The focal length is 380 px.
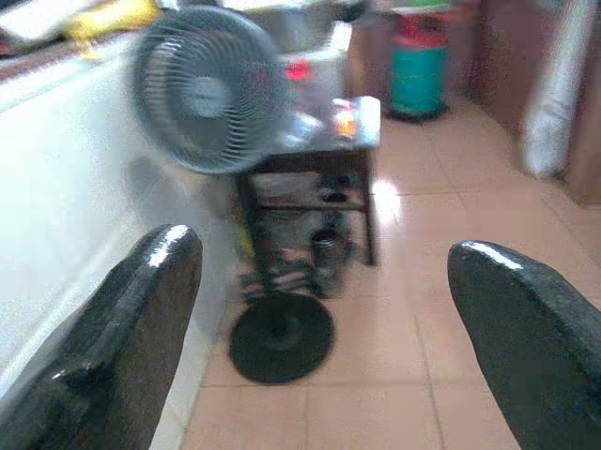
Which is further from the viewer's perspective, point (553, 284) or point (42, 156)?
point (42, 156)

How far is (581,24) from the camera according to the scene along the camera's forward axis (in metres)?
1.149

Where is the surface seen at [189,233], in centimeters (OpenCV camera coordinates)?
(-2.9, 0.2, 9.7)

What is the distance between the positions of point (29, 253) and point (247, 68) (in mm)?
390

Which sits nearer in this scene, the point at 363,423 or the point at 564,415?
the point at 564,415

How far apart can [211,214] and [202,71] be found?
1.789 ft

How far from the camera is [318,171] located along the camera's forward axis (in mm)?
1006

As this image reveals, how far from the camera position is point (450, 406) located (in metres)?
0.847

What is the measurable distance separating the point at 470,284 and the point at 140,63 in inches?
24.27

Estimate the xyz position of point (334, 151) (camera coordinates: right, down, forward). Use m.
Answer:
(0.075, -0.183, 0.966)

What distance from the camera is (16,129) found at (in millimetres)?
498

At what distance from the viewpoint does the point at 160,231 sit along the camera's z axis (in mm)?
95

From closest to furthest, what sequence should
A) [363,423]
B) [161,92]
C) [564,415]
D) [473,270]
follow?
[564,415]
[473,270]
[161,92]
[363,423]

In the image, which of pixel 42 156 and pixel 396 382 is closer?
pixel 42 156

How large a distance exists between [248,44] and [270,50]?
3.3cm

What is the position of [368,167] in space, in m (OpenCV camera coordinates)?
(0.164, -0.147, 0.990)

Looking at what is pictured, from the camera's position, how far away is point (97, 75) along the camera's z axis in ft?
2.156

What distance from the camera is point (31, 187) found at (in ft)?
1.681

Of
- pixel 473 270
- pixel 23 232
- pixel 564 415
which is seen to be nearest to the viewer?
pixel 564 415

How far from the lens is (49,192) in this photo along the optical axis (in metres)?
0.539

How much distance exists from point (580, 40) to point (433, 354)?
1.050m

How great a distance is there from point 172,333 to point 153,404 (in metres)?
0.014

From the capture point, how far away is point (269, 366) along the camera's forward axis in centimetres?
94.6
